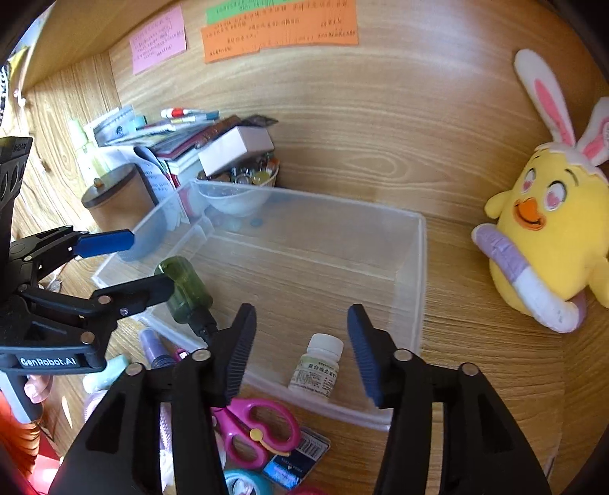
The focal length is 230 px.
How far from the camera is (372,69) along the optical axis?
0.624ft

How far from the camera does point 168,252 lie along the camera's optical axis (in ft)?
0.793

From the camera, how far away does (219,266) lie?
10.08 inches

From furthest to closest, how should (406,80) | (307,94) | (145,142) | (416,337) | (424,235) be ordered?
(307,94) → (145,142) → (406,80) → (424,235) → (416,337)

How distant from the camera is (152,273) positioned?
224 millimetres

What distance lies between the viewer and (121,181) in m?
0.207

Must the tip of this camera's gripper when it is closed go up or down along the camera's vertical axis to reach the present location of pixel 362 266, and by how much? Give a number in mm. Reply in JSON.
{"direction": "up", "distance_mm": 22}

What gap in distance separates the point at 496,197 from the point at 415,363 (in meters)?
0.280

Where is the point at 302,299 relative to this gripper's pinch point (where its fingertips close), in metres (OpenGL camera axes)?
(0.002, -0.008, -0.090)

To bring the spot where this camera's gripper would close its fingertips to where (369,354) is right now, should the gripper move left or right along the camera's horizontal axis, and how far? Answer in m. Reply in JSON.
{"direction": "right", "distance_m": 0.024}

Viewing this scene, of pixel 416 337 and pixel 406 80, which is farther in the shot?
pixel 406 80

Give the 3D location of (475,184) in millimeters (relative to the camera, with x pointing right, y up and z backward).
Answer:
(225, 88, -230)

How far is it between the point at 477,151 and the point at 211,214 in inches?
13.59

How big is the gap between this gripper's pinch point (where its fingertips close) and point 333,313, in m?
0.085

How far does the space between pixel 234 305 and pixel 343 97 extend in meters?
0.259

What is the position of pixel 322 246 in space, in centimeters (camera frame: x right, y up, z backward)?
(2.4, 0.7, -25.0)

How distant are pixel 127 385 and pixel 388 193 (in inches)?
12.75

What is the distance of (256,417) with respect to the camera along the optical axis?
5.48 inches

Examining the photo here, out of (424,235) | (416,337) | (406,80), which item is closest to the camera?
(416,337)

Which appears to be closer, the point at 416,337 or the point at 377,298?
the point at 416,337

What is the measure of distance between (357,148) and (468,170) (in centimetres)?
14.7

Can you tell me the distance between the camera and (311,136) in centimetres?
27.8

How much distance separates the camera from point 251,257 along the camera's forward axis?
0.262m

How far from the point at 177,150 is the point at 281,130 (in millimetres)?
139

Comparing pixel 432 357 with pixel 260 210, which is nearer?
pixel 432 357

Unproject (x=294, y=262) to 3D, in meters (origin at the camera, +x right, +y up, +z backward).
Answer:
(-0.006, -0.011, -0.251)

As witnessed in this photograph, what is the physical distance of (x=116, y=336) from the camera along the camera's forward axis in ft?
0.641
